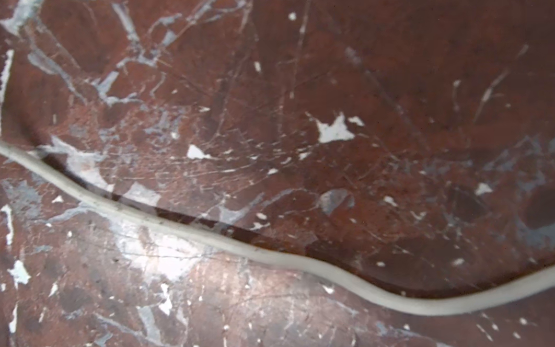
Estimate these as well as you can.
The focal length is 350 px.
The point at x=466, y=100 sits 11.5 centimetres from the camera.
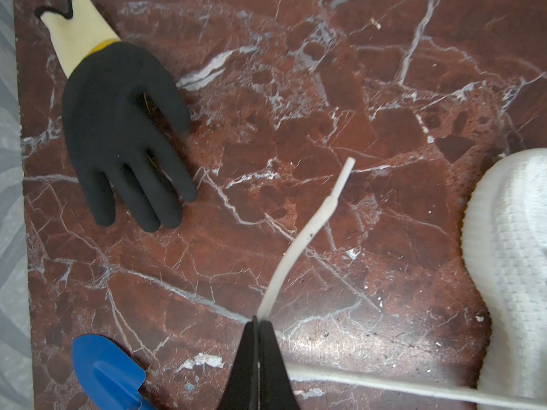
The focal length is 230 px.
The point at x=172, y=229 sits 24.1 centimetres from the camera.
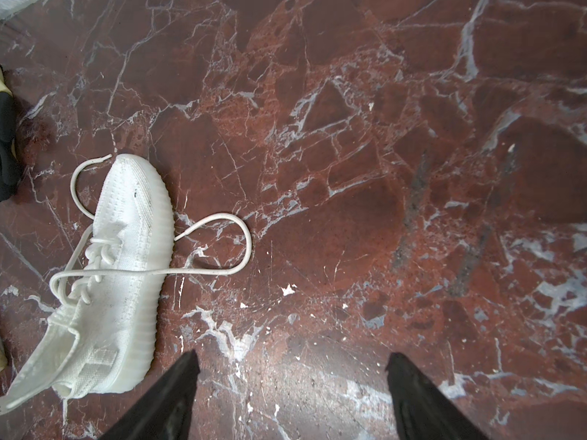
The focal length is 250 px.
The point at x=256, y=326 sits 23.5 centimetres from the camera.
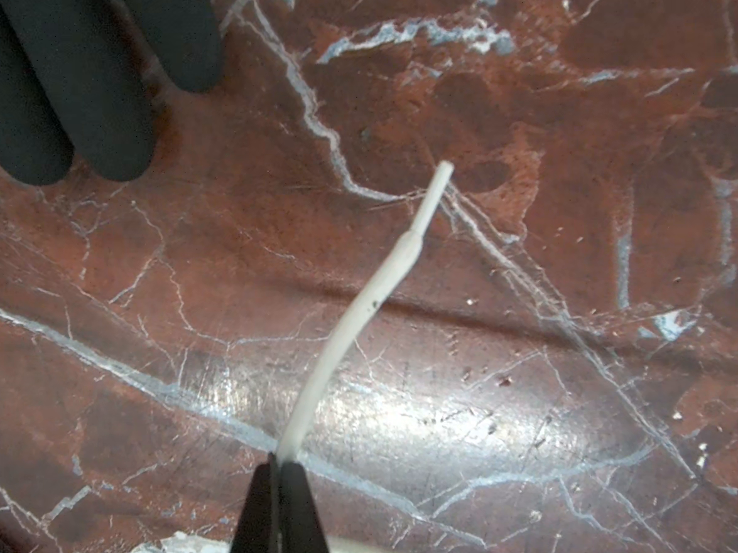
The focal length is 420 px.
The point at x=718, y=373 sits 17.1 centimetres from the camera.
